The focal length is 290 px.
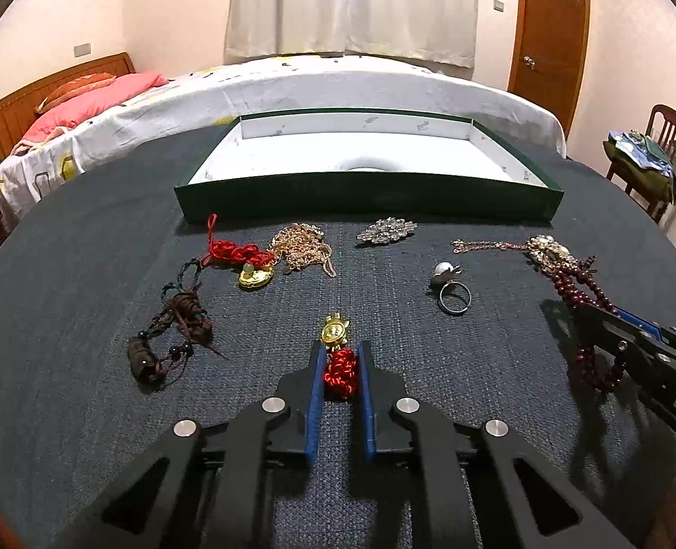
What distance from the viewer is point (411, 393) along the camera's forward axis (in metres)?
0.115

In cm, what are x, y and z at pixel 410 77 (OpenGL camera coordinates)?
(15.0, 41.4, -48.6)

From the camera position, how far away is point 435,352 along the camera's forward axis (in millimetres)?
130

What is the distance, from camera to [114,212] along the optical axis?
0.229 meters

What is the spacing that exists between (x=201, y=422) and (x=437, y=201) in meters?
0.203

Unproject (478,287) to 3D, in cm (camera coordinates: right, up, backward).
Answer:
(8.5, -0.7, -16.0)

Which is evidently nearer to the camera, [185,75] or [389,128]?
[389,128]

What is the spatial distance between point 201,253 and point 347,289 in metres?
0.103

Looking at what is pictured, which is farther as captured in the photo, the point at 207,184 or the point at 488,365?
the point at 207,184

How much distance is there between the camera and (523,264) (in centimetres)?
17.6

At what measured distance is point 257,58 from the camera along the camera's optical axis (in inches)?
56.83

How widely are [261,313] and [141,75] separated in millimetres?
1741

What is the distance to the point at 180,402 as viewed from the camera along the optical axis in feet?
0.356

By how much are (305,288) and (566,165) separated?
0.503m

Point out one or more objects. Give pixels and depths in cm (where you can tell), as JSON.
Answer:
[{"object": "green tray", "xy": [370, 195], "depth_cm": 19.6}, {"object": "ring", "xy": [454, 298]}]

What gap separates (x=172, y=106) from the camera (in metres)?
0.495

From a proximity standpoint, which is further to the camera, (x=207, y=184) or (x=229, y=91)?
(x=229, y=91)

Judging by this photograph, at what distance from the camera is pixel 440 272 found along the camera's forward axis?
0.152 metres
